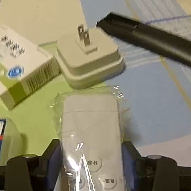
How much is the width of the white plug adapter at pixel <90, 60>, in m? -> 0.063 meters.
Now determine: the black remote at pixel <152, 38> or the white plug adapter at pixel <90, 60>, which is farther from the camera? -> The black remote.
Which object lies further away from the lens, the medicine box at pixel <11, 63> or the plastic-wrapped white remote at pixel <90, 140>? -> The medicine box.
